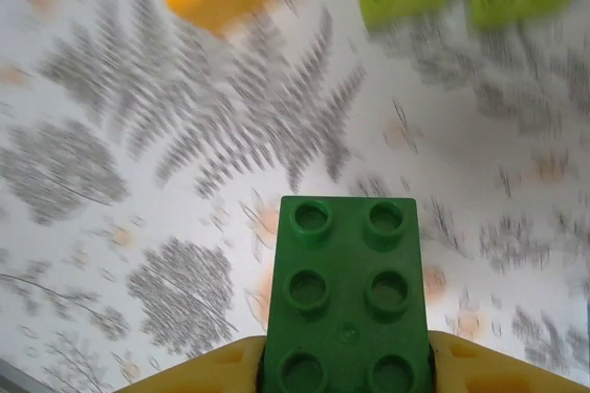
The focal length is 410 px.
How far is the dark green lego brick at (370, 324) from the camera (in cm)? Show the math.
Real size ~ 3.2 cm
Edges: (269, 324), (425, 324)
Size in the image = 425 - 269 = 156 px
Distance from the camera = focal length * real size / size in the image = 410 * 3.2 / 156 = 8.4 cm
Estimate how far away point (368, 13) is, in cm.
15.1
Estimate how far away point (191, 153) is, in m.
0.19
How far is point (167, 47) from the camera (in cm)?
18.7
